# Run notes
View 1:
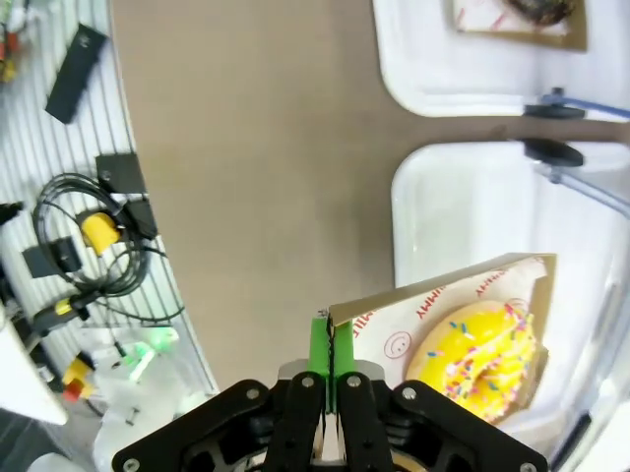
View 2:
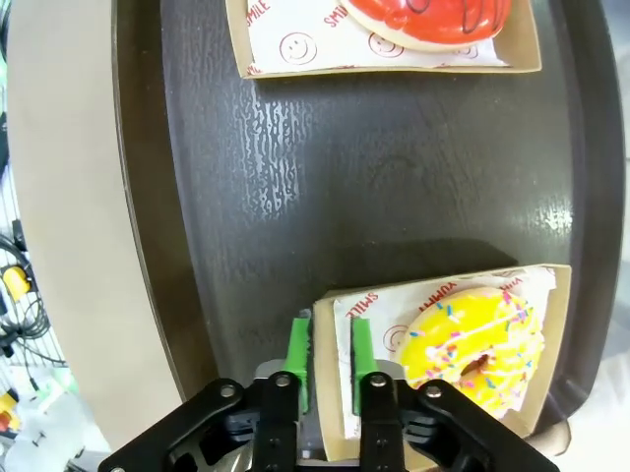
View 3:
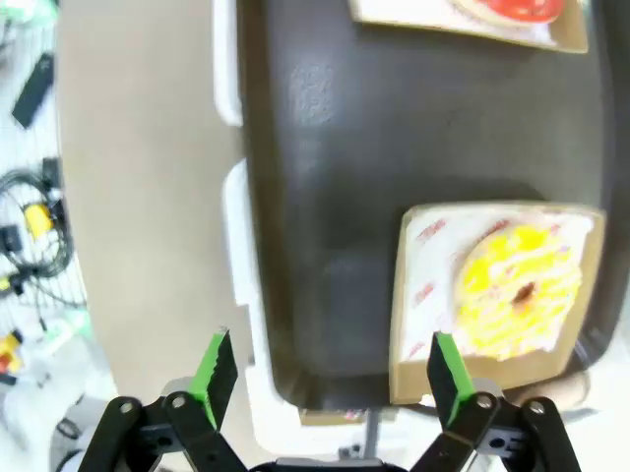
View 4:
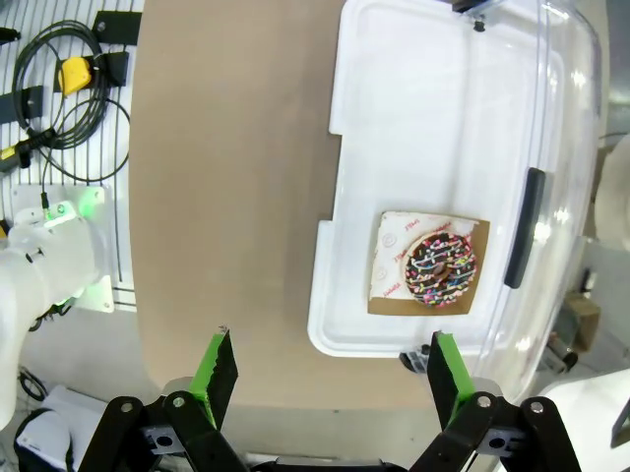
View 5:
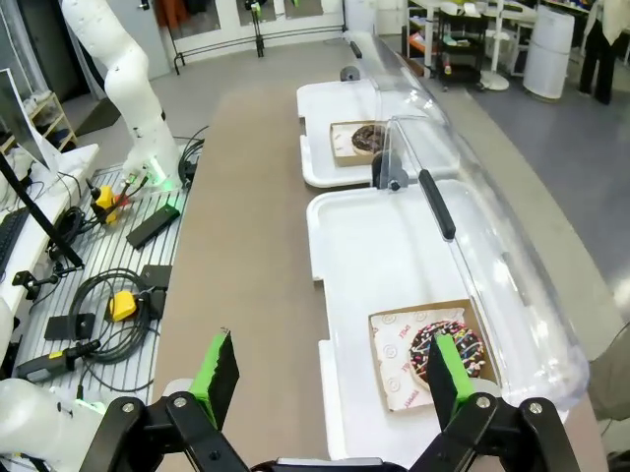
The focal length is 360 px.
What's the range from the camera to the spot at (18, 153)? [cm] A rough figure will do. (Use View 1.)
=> 46 centimeters.
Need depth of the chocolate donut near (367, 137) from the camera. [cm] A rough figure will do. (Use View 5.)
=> 73 centimeters.
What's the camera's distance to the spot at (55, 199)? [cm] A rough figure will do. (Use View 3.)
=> 52 centimeters.
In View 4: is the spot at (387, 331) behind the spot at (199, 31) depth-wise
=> Yep.
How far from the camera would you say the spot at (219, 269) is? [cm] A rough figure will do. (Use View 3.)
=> 44 centimeters.
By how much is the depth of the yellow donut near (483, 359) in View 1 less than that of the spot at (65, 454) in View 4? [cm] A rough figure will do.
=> 102 centimeters.
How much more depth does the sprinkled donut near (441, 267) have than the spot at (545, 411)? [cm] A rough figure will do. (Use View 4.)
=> 33 centimeters.
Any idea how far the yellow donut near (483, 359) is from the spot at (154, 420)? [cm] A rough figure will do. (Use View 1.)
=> 54 centimeters.
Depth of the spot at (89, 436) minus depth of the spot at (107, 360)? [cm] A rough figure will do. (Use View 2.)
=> 16 centimeters.
